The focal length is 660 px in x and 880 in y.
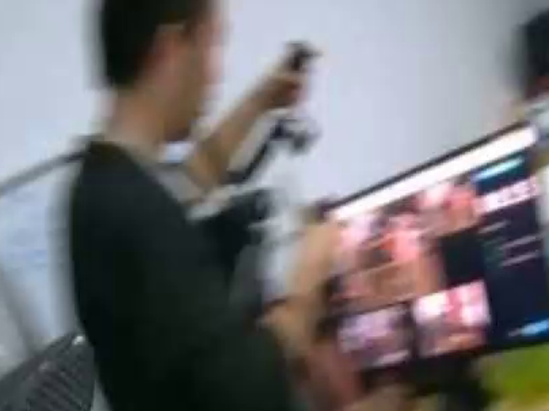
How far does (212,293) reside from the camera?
879mm

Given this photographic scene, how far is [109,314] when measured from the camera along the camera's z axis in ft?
2.885

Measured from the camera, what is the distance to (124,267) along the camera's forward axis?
868 mm

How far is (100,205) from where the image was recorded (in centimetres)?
88.7

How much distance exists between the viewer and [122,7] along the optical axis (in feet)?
3.141

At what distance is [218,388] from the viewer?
2.786ft

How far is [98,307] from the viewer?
889 millimetres

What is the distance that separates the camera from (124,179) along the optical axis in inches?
35.52
